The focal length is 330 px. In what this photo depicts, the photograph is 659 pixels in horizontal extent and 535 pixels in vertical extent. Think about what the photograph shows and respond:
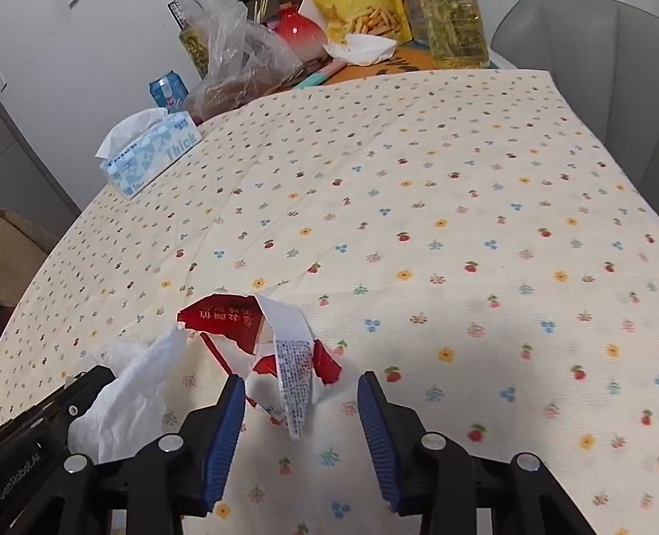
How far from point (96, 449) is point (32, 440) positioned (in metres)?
0.036

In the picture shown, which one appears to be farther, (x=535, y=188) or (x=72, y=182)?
(x=72, y=182)

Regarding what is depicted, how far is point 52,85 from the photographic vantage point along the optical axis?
0.839 metres

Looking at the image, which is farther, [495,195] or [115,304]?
[115,304]

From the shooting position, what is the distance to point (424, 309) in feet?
0.518

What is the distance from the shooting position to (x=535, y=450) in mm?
98

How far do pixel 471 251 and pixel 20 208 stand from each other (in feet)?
6.052

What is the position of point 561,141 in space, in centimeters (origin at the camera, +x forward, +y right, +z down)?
(22.4, 20.6, -11.4)

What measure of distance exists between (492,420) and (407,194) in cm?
15.4

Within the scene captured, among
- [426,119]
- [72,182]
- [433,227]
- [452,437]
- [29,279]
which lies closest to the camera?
[452,437]

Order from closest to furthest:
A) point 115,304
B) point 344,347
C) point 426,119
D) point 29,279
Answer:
point 344,347 → point 115,304 → point 426,119 → point 29,279

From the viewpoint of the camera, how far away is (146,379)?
126mm

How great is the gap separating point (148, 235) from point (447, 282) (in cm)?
27.3

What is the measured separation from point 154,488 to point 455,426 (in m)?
0.111

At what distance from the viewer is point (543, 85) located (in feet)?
1.001

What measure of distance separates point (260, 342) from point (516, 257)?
0.467ft

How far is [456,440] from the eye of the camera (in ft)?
0.370

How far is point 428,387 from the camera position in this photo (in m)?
0.131

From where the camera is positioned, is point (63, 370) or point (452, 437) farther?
point (63, 370)

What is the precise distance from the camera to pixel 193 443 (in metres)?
0.071

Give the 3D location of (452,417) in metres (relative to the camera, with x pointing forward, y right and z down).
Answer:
(0.120, 0.052, 0.060)

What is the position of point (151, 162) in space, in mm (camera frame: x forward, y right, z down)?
(379, -231, -145)

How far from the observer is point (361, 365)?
14.7cm
